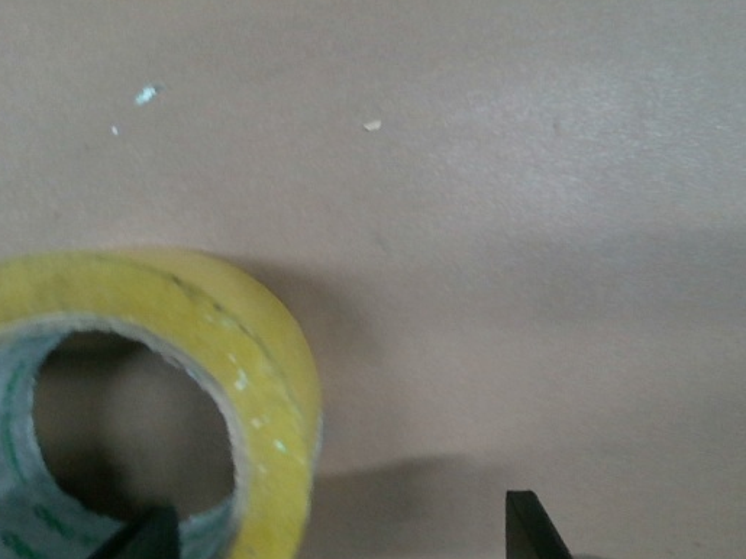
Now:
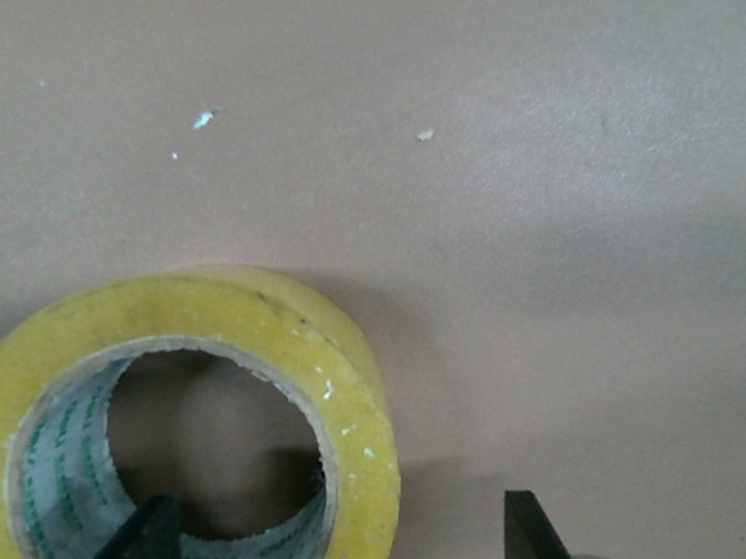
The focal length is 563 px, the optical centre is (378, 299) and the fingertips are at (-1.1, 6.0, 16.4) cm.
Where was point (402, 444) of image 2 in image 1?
[332, 439]
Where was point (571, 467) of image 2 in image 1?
[504, 471]
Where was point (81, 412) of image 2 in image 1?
[0, 387]
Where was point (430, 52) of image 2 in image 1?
[383, 41]
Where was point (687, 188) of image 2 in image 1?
[636, 197]
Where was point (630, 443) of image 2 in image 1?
[565, 451]
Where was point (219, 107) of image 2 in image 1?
[163, 84]
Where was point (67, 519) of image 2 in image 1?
out of view
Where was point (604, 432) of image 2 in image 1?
[539, 438]
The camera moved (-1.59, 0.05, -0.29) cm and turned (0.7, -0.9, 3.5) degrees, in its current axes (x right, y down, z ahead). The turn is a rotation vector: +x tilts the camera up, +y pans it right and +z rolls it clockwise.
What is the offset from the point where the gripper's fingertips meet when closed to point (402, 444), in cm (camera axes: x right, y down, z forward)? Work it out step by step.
Same point in image 1: (332, 439)
Lens distortion: small
With the camera's turn undone = (332, 439) rotated by (-0.7, 0.9, -3.5) degrees = (350, 448)
Parallax in x = 350 − 402 = -52 px
Pixels from centre = 350 − 378 = -28 px
Depth = (focal length × move right − pixels from centre × move ahead) ÷ parallax = (563 × (-1.59) − (-28) × (-0.29)) ÷ (-52) = (-895.17 − 8.12) ÷ (-52) = -903.29 ÷ (-52) = 17.4 cm
Right of the camera = (x − centre x) × depth ÷ focal length = (402 − 378) × 17.4 ÷ 563 = 0.7 cm
Down from the camera = (y − centre y) × depth ÷ focal length = (444 − 299) × 17.4 ÷ 563 = 4.5 cm
From the fingertips = (right, down, depth) − fingertips = (0.7, 4.5, 17.4) − (-1.1, 6.0, 16.4) = (1.8, -1.5, 1.0) cm
Between the fingers? maybe
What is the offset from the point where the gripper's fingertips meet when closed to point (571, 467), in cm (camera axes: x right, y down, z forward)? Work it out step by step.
Same point in image 1: (504, 471)
Lens distortion: small
With the camera's turn undone = (504, 471) rotated by (-0.7, 0.9, -3.5) degrees = (524, 471)
Parallax in x = 524 − 571 = -47 px
Pixels from centre = 524 − 378 = 146 px
Depth = (focal length × move right − pixels from centre × move ahead) ÷ parallax = (563 × (-1.59) − 146 × (-0.29)) ÷ (-47) = (-895.17 − (-42.34)) ÷ (-47) = -852.83 ÷ (-47) = 18.1 cm
Right of the camera = (x − centre x) × depth ÷ focal length = (571 − 378) × 18.1 ÷ 563 = 6.2 cm
Down from the camera = (y − centre y) × depth ÷ focal length = (467 − 299) × 18.1 ÷ 563 = 5.4 cm
From the fingertips = (right, down, depth) − fingertips = (6.2, 5.4, 18.1) − (-1.1, 6.0, 16.4) = (7.3, -0.6, 1.7) cm
Between the fingers? no
